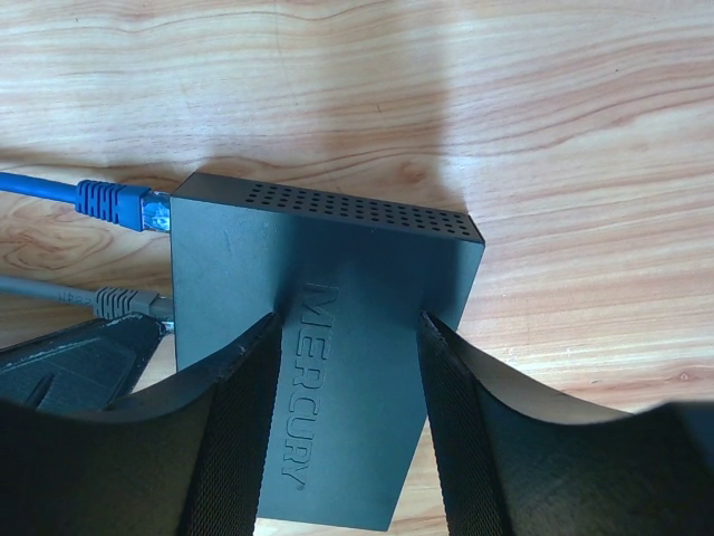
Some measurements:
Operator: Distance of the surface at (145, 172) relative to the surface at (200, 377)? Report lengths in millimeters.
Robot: 93 millimeters.
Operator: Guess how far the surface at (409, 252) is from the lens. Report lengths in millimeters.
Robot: 138 millimeters.
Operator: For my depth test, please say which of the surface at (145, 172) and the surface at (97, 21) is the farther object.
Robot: The surface at (145, 172).
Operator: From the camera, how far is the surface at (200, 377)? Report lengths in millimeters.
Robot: 89 millimeters.
